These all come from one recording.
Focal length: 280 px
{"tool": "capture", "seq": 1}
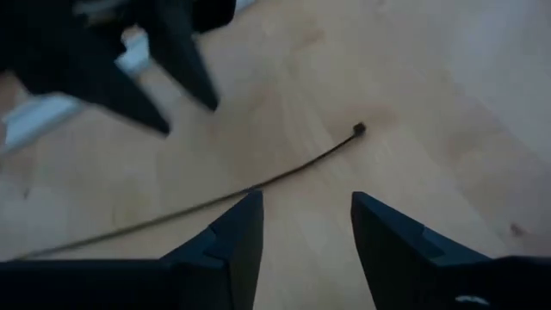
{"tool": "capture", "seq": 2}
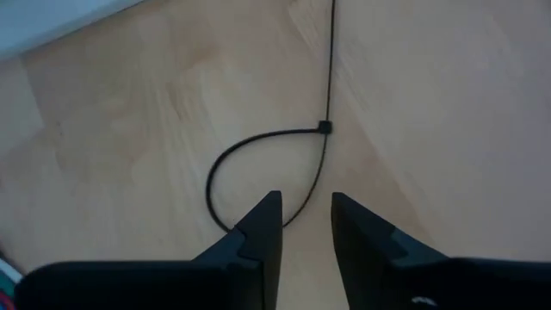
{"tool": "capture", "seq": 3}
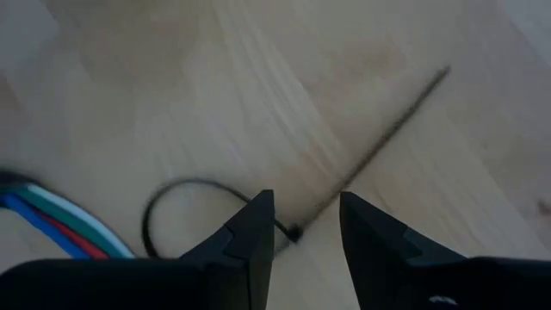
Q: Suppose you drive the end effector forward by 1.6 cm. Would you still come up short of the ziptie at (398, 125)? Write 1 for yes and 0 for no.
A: 1
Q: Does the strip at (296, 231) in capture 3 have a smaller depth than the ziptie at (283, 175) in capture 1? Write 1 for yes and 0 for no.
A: 1
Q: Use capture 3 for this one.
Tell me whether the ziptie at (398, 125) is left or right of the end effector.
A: Right
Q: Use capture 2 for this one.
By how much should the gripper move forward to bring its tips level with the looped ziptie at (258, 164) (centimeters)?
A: 5.4 cm
